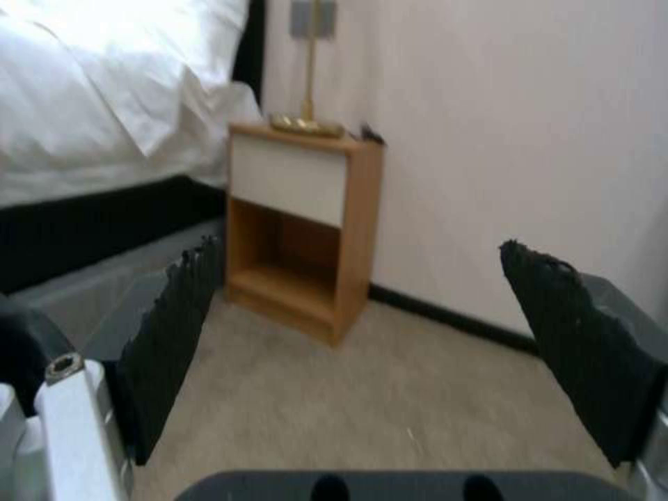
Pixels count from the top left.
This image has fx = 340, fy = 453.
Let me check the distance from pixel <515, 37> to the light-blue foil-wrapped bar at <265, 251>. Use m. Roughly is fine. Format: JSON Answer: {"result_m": null}
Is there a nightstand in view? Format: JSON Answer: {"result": true}
